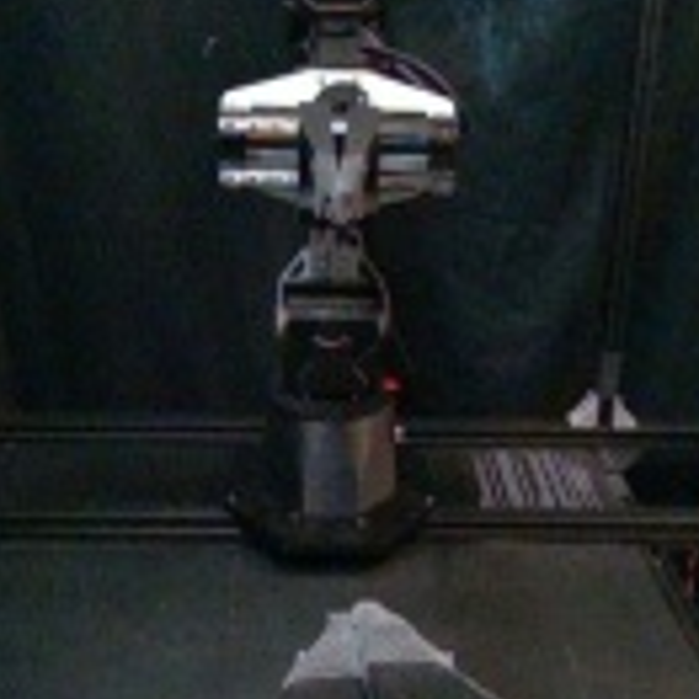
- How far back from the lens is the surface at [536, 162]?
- 1.017 m
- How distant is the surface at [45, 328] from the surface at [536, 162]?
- 0.627 m
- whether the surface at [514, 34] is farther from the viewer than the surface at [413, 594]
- Yep
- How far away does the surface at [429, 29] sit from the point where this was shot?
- 0.994 m
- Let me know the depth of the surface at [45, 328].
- 1.063 m
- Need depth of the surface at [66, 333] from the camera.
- 1.065 m
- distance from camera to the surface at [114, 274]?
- 1.051 m
